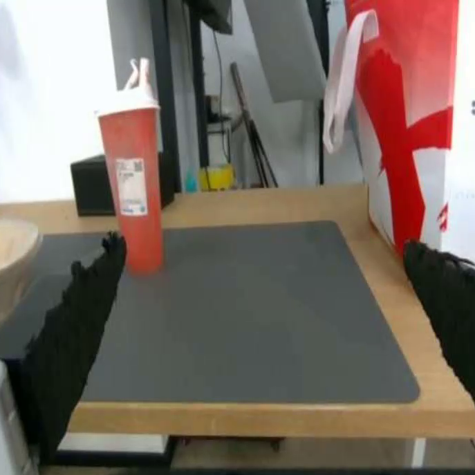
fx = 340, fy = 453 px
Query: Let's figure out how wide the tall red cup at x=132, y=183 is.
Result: 6.7 cm
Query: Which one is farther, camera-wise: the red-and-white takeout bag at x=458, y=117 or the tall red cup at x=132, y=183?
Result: The tall red cup
